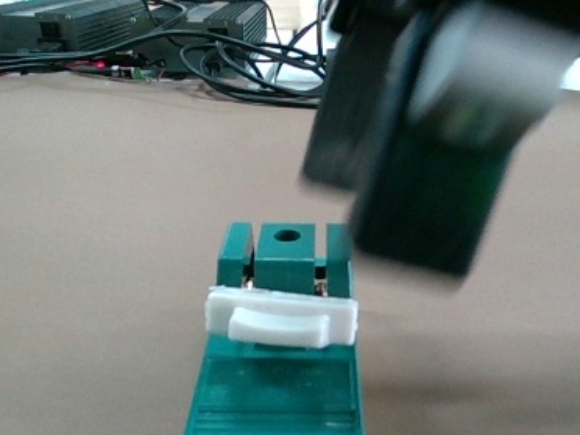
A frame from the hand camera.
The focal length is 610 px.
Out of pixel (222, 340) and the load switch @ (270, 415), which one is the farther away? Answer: Pixel (222, 340).
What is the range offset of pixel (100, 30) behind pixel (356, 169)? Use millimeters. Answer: 509 mm.
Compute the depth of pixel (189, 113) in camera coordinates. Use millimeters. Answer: 520 mm.
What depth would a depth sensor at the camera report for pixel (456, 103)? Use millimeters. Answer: 104 mm.
